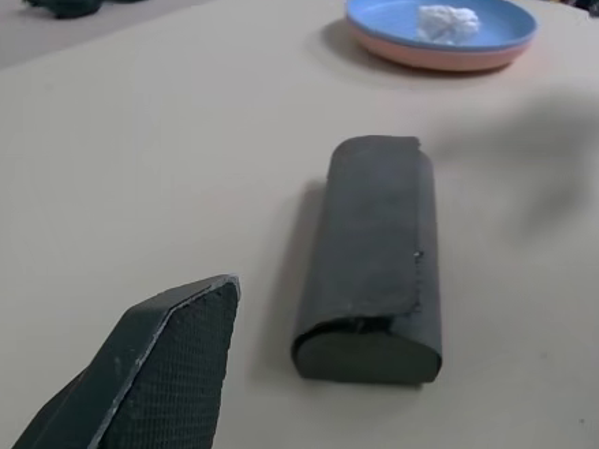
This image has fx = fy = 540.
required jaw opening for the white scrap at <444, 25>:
3 centimeters.
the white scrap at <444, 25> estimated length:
6 centimeters.
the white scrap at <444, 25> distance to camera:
49 centimeters.
